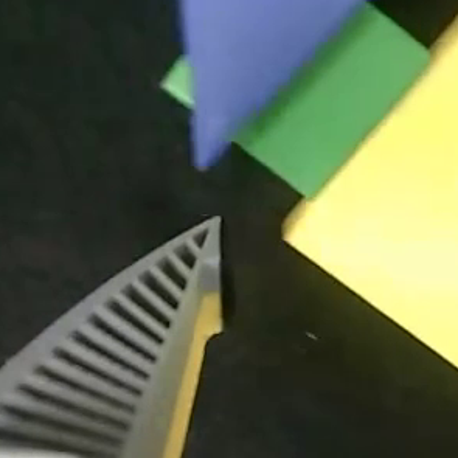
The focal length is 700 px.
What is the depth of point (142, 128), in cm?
13.4
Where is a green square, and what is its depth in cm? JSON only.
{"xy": [340, 95], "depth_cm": 12.5}
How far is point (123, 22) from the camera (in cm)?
12.8
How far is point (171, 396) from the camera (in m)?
0.094
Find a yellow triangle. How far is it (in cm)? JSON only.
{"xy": [427, 222], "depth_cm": 13.6}
